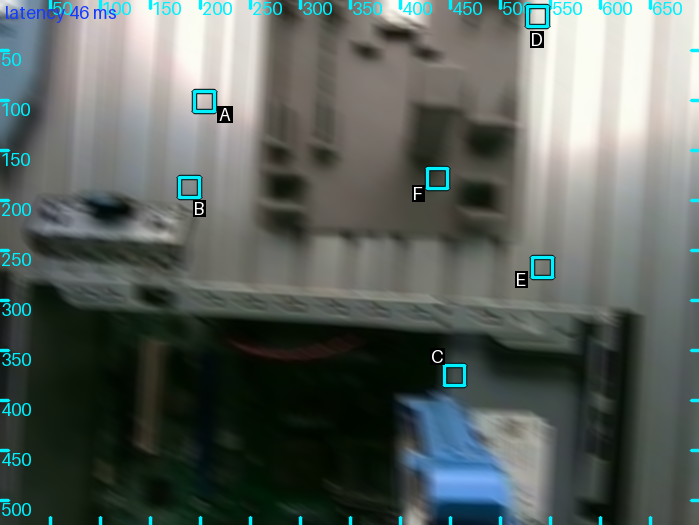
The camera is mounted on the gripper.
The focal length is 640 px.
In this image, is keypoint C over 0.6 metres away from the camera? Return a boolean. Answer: False
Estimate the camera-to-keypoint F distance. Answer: Approx. 0.509 metres
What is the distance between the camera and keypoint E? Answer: Approx. 0.503 metres
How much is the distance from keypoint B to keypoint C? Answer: Approx. 0.290 metres
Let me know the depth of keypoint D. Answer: Approx. 0.521 metres
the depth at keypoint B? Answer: Approx. 0.532 metres
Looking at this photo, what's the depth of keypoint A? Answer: Approx. 0.537 metres
